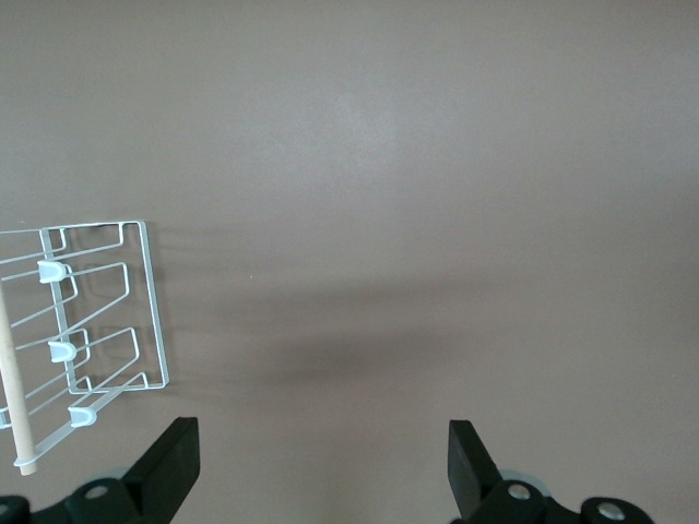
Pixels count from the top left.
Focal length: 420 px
| the point at (623, 427) camera range | 587 millimeters |
| estimated 3D distance, the point at (312, 466) to the point at (295, 289) | 259 millimeters |
| the point at (220, 311) z distance from camera | 567 millimeters |
| real distance the point at (445, 44) to the point at (220, 311) | 443 millimeters |
| estimated depth of the point at (71, 282) | 559 millimeters |
